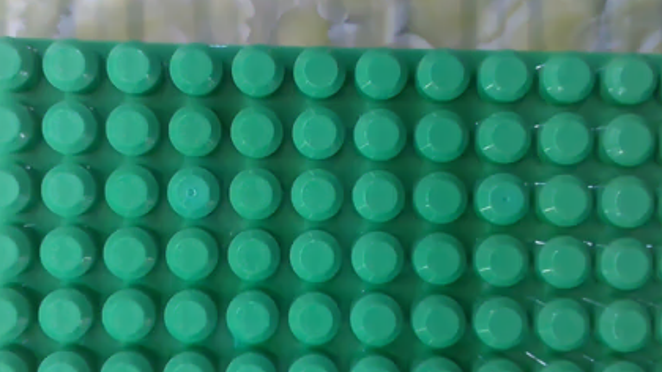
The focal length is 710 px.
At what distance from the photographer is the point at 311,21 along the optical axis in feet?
1.41

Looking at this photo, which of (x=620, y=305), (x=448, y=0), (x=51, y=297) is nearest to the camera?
(x=51, y=297)

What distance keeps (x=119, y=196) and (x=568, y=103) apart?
237 mm

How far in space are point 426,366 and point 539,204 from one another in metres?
0.10

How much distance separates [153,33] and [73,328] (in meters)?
0.18

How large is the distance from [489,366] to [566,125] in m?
0.13

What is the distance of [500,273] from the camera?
1.226 feet

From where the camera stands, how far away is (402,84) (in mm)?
369

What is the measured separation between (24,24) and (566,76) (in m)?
0.31

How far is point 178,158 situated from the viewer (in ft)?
1.20

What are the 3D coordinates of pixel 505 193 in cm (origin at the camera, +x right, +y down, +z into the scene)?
(8.9, 0.4, 37.4)

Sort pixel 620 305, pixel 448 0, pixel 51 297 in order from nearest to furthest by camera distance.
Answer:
pixel 51 297 < pixel 620 305 < pixel 448 0

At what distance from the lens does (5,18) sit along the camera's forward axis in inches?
16.18

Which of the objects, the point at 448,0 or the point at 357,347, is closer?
the point at 357,347

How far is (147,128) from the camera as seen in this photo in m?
0.35

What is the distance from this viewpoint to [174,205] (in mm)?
359

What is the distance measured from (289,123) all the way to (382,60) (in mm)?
57

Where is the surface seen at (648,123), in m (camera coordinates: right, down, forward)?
(0.166, -0.033, 0.389)

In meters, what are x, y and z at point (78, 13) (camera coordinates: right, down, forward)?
(-0.150, -0.103, 0.415)

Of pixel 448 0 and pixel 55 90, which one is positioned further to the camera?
pixel 448 0

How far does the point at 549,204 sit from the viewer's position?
14.83 inches

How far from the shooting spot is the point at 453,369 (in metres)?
0.37

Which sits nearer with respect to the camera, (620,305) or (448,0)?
(620,305)
